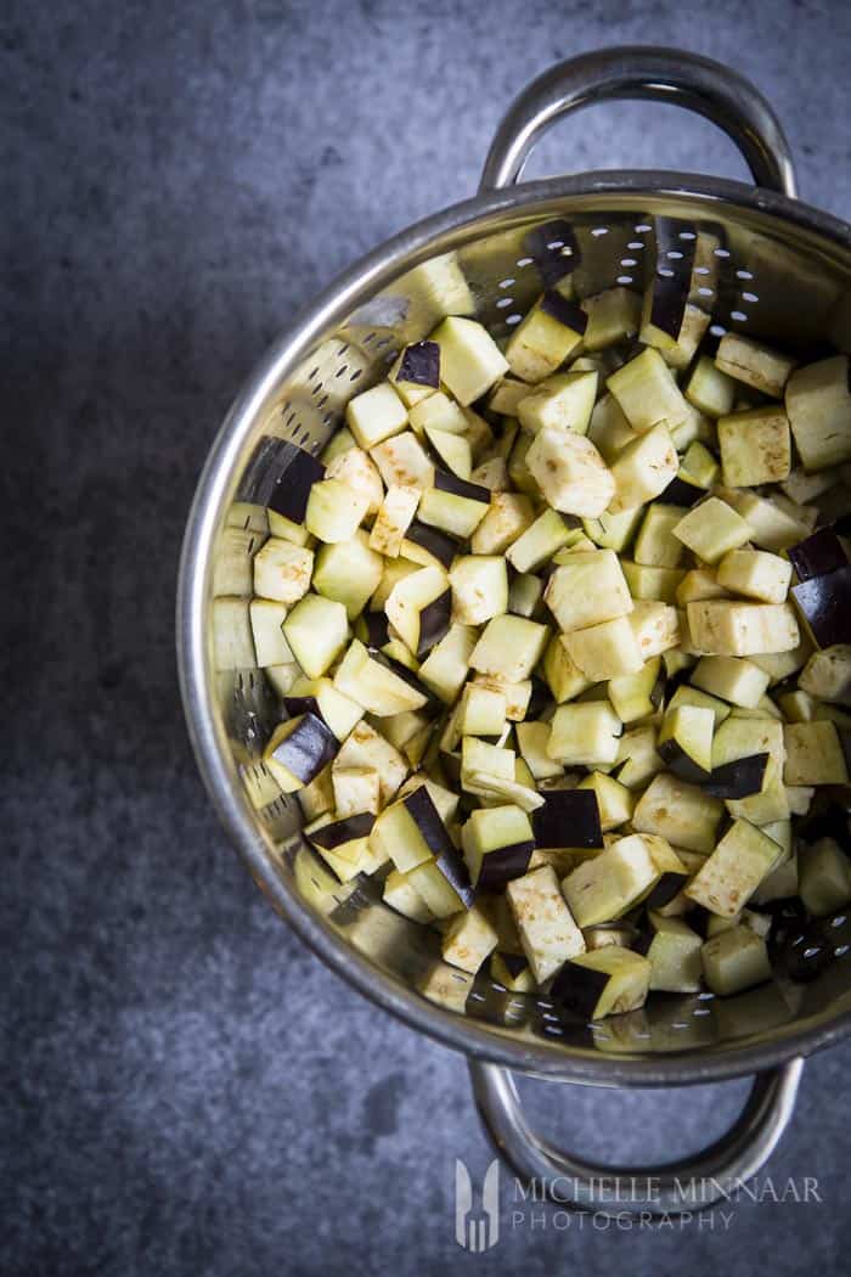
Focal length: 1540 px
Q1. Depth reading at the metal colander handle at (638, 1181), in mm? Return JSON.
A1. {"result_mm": 442}

